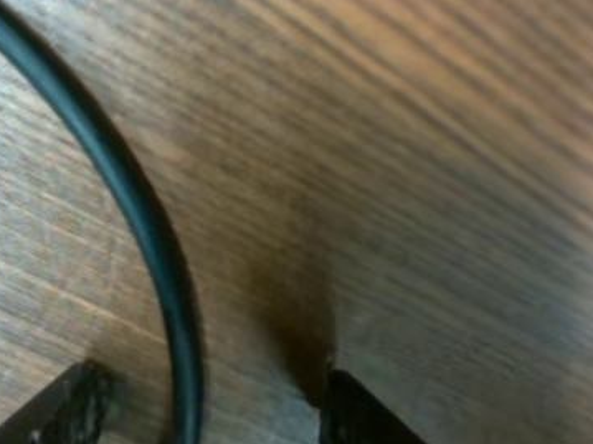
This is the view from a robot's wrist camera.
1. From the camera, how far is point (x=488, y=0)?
8.9 cm.
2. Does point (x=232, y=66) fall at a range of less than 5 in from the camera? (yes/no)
Yes.
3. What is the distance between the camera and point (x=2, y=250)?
8.5 cm.
